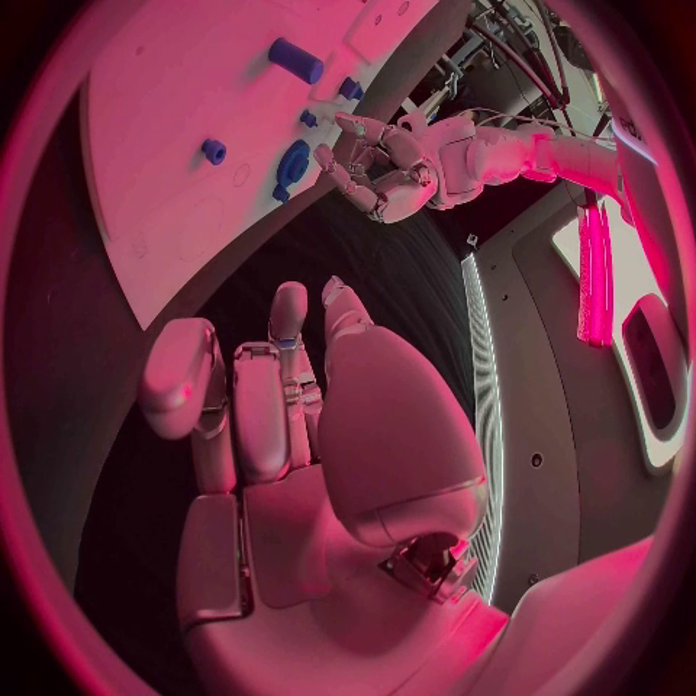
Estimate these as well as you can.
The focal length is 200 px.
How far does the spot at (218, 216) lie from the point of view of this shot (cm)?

17.7 centimeters

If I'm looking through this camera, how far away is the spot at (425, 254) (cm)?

177.6 centimeters

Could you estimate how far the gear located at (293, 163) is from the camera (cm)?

22.2 centimeters

